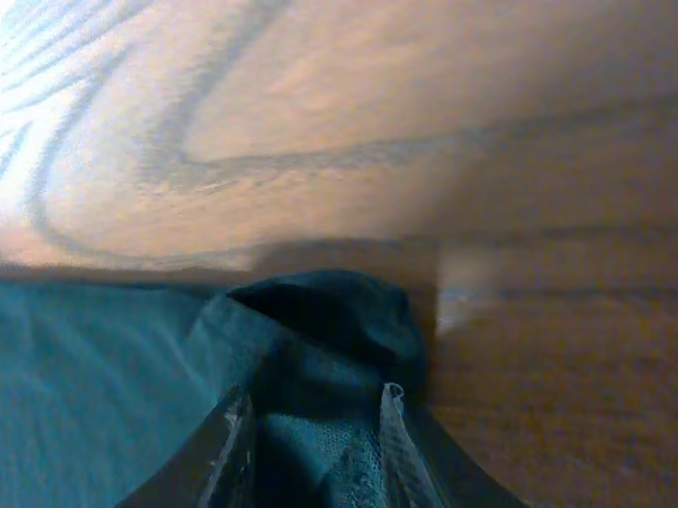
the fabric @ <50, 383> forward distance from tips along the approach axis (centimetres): 8.7
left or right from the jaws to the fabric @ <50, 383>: left
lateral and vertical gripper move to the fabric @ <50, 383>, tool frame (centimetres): left: 11.7, then down: 6.6
